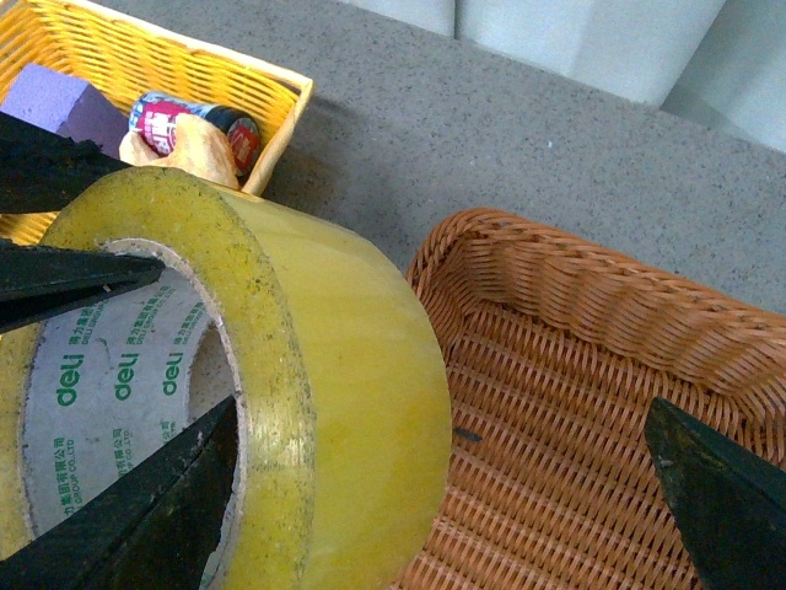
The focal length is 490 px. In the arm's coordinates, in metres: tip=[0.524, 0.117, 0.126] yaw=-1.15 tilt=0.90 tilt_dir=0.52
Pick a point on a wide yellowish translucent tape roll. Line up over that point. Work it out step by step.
Wide yellowish translucent tape roll: pixel (274, 307)
Spot straight below the gripper: (432, 413)
Error right in the image ≈ -0.027 m
Error up in the image ≈ 0.014 m
Image right, in the arm's axes = (cos(yaw), sin(yaw)) = (cos(-1.15), sin(-1.15)) = (0.408, -0.913)
Image up, in the arm's axes = (-sin(yaw), cos(yaw)) = (0.913, 0.408)
Move = error right × image right + error up × image up = -0.027 × (0.408, -0.913) + 0.014 × (0.913, 0.408) = (0.002, 0.030) m
Goal = tip + move = (0.524, 0.117) + (0.002, 0.030) = (0.526, 0.147) m
Length of the move = √(0.002² + 0.030²) = 0.030 m
Lined up before the move (within 0.02 m)? 0.030 ≥ 0.02, so no
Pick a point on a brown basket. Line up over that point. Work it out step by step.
Brown basket: pixel (560, 332)
Spot straight below the gripper: (432, 413)
Error right in the image ≈ 0.073 m
Error up in the image ≈ 0.077 m
Image right, in the arm's axes = (cos(yaw), sin(yaw)) = (cos(-1.15), sin(-1.15)) = (0.408, -0.913)
Image up, in the arm's axes = (-sin(yaw), cos(yaw)) = (0.913, 0.408)
Move = error right × image right + error up × image up = 0.073 × (0.408, -0.913) + 0.077 × (0.913, 0.408) = (0.100, -0.035) m
Goal = tip + move = (0.524, 0.117) + (0.100, -0.035) = (0.624, 0.082) m
Length of the move = √(0.100² + (-0.035)²) = 0.106 m
Lined up before the move (within 0.02 m)? 0.106 ≥ 0.02, so no
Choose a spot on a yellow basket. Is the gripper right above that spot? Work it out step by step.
Yellow basket: pixel (127, 55)
Spot straight below the gripper: (432, 413)
Error right in the image ≈ -0.241 m
Error up in the image ≈ 0.299 m
Image right, in the arm's axes = (cos(yaw), sin(yaw)) = (cos(-1.15), sin(-1.15)) = (0.408, -0.913)
Image up, in the arm's axes = (-sin(yaw), cos(yaw)) = (0.913, 0.408)
Move = error right × image right + error up × image up = -0.241 × (0.408, -0.913) + 0.299 × (0.913, 0.408) = (0.175, 0.342) m
Goal = tip + move = (0.524, 0.117) + (0.175, 0.342) = (0.699, 0.459) m
Length of the move = √(0.175² + 0.342²) = 0.384 m
Lined up (within 0.02 m)? 0.384 ≥ 0.02, so no
